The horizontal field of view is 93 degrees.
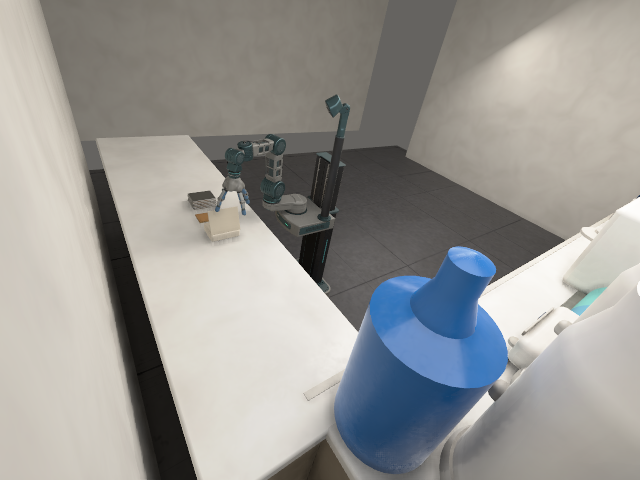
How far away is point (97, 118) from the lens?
4.41 metres

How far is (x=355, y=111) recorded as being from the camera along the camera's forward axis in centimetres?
698.3

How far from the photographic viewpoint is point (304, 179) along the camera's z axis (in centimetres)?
460.6

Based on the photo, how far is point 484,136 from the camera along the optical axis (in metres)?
4.95

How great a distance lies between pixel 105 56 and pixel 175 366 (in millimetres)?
4812

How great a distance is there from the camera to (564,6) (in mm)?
3831

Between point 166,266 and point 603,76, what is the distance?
16.895 feet

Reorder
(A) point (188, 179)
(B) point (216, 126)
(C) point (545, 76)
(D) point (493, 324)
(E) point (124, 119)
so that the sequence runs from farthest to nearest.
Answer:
(B) point (216, 126) → (E) point (124, 119) → (C) point (545, 76) → (A) point (188, 179) → (D) point (493, 324)

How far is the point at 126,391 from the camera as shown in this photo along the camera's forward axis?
1.01m

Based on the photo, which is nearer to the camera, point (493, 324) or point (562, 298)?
point (493, 324)

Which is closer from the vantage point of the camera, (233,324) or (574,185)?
(233,324)

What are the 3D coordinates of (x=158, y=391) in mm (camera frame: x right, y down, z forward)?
(-969, 909, 1838)

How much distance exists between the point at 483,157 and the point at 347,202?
2.59 m

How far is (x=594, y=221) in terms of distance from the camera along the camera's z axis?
13.307 ft

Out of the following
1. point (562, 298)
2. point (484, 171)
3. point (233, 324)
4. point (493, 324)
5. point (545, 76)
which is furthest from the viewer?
point (484, 171)

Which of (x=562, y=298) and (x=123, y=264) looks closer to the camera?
(x=562, y=298)

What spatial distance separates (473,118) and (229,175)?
490.1 centimetres

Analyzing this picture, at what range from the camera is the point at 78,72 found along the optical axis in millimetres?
4030

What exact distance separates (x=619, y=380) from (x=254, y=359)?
38.80 inches

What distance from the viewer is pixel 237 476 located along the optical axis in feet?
2.75

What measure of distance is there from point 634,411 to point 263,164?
4.77 m

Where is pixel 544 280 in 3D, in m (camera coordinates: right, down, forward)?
(1.355, 0.244, 1.848)

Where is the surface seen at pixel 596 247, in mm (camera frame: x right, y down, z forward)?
(1517, 41, 1680)
